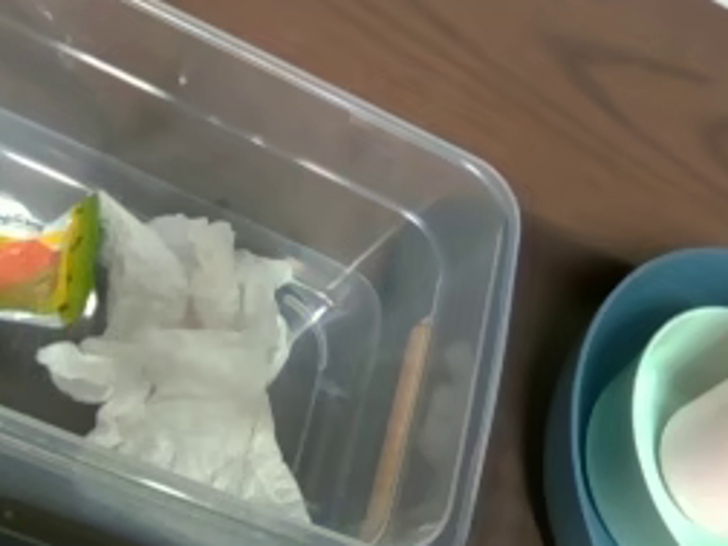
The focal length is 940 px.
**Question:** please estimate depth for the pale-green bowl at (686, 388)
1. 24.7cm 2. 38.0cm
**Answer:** 2. 38.0cm

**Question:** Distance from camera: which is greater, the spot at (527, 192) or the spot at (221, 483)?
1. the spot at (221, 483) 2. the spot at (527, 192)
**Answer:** 2. the spot at (527, 192)

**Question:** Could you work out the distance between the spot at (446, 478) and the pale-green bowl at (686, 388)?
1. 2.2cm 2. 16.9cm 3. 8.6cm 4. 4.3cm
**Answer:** 2. 16.9cm

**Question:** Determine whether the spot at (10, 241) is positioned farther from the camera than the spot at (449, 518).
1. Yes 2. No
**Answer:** 1. Yes

